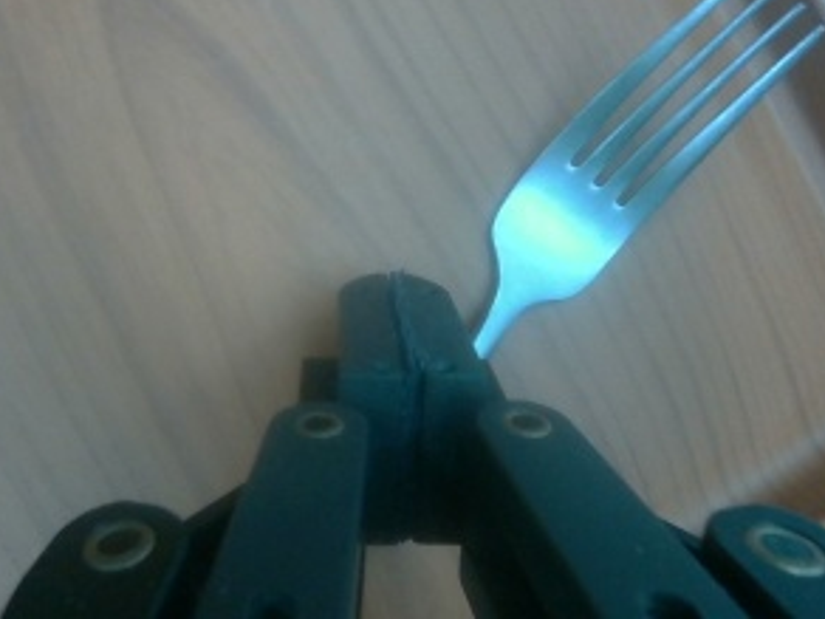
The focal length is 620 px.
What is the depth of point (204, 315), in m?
0.112
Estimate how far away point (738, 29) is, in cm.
12.5
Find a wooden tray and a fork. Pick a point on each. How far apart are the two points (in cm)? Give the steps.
Wooden tray: pixel (94, 145), depth ≈ 11.0 cm
Fork: pixel (586, 199), depth ≈ 12.1 cm
Difference in the image plane ≈ 9.3 cm
Depth difference = 12.1 - 11.0 = 1.1 cm
Straight-line distance = sqrt(difference in the image plane^2 + depth difference^2) = sqrt(9.3^2 + 1.1^2) = 9.4 cm
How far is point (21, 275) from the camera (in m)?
0.108
